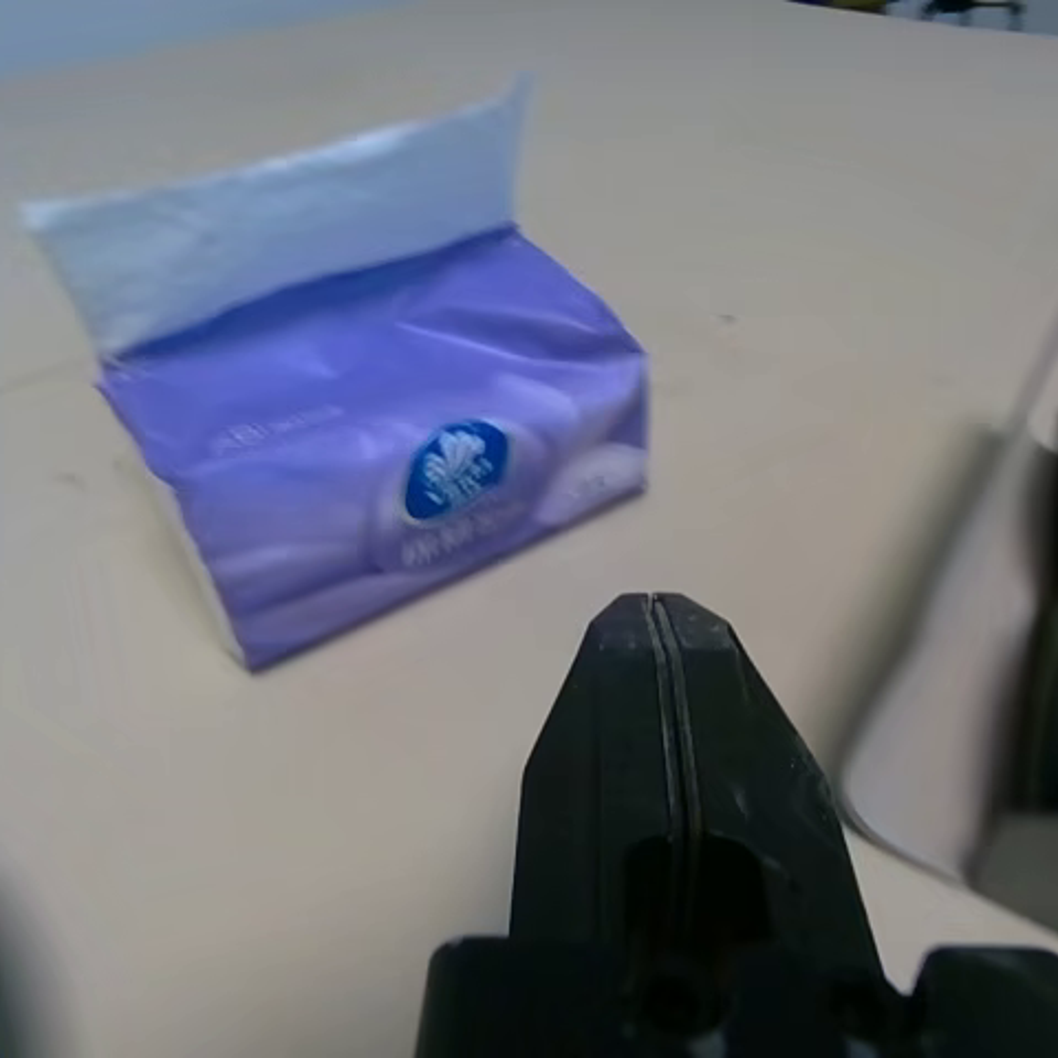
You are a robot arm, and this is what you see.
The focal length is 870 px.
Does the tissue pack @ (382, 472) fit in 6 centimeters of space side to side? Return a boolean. false
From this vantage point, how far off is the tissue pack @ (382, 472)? Close to 18.9 centimeters.
